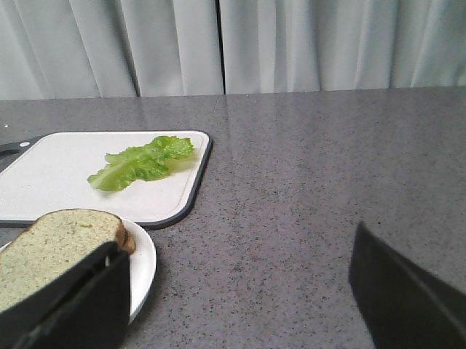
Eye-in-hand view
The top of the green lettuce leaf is 2.9 cm above the work surface.
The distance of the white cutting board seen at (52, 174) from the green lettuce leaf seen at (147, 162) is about 14.7 cm.
